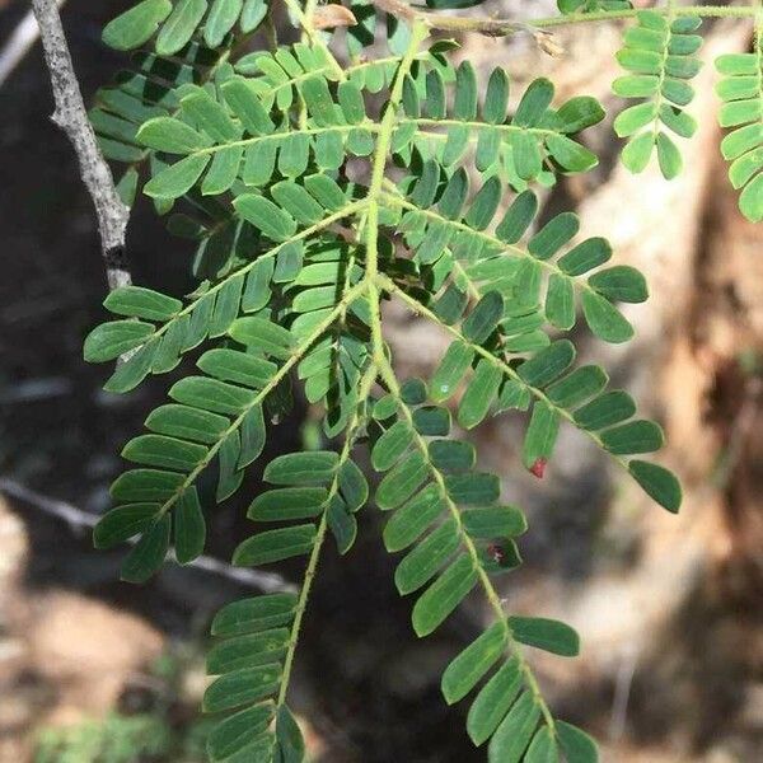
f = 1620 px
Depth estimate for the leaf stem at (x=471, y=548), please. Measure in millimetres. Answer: About 229 millimetres.
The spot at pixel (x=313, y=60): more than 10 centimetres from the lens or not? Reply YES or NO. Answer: YES.
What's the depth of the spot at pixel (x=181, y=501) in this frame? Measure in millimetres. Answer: About 233 millimetres.
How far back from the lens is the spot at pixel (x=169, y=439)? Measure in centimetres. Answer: About 23.4 centimetres.
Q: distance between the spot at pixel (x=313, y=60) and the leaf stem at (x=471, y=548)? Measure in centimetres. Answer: About 8.2 centimetres.
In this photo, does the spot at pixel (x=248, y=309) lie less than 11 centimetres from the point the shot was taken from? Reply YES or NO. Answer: NO.
